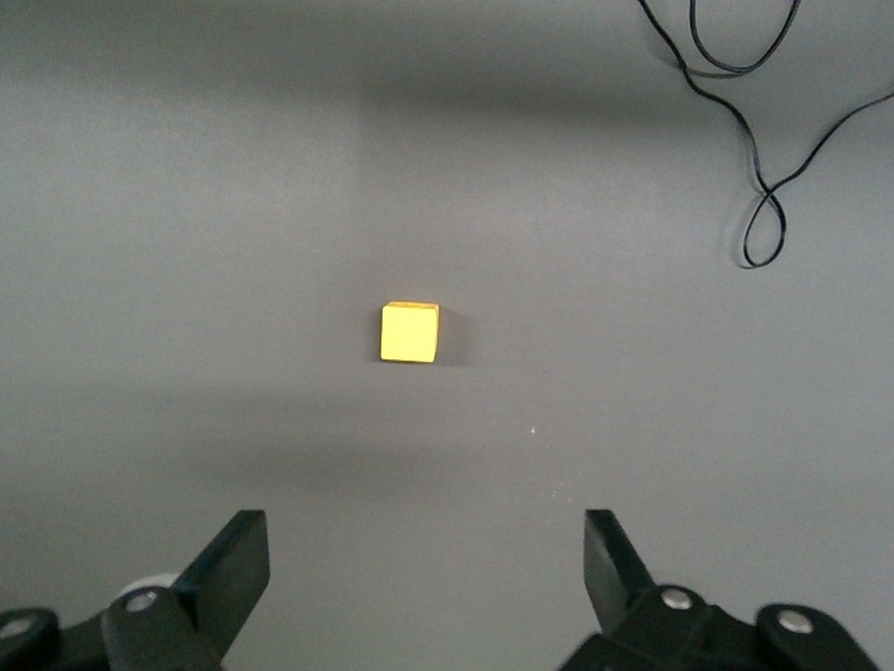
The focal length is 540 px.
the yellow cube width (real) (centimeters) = 5
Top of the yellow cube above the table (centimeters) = 5
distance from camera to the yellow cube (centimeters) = 50
